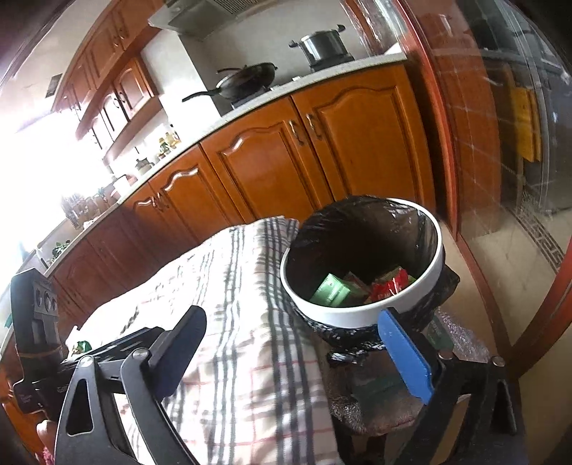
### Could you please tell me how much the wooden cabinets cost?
I can't tell from the photo.

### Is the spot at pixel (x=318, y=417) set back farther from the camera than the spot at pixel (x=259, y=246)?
no

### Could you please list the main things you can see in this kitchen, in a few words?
Cabinets, pan, pot, bin, checked cloth, gripper

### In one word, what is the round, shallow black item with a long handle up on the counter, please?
Pan

